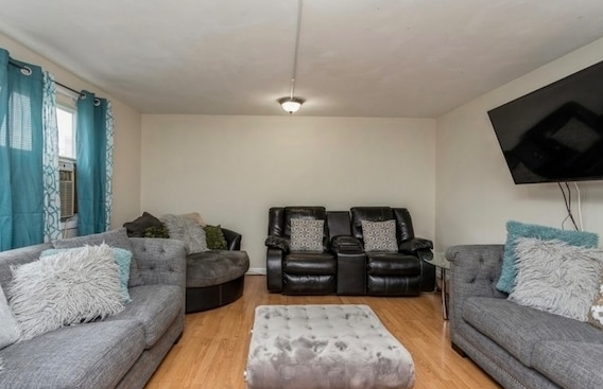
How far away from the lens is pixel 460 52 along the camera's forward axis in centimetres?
263

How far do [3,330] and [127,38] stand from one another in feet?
6.50

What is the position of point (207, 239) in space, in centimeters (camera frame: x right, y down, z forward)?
(-118, 56, 398)

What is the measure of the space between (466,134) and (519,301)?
97.7 inches

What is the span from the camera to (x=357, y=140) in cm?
491

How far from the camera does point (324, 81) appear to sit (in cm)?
326

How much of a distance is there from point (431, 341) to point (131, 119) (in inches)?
172

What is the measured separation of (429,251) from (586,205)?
1619 mm

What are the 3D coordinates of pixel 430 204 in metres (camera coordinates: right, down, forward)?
(1.94, 0.15, 4.98)

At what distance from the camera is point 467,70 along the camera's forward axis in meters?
3.02

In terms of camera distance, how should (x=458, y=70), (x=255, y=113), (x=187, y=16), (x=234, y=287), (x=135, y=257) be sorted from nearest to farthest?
(x=187, y=16)
(x=135, y=257)
(x=458, y=70)
(x=234, y=287)
(x=255, y=113)

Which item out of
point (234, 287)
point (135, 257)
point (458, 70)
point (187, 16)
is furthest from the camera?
point (234, 287)

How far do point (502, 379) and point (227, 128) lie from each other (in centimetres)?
417

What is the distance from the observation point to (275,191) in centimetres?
485

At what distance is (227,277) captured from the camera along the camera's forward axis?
3.41 metres

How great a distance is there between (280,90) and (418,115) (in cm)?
225

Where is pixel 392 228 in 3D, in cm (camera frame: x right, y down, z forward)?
(119, 45, 434)

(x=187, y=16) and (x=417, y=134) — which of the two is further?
(x=417, y=134)

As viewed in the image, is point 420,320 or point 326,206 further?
point 326,206

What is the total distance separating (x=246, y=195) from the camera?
15.8 feet

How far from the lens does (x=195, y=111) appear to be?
4.52 meters

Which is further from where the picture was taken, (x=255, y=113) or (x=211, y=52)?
(x=255, y=113)

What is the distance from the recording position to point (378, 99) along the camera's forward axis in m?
3.93
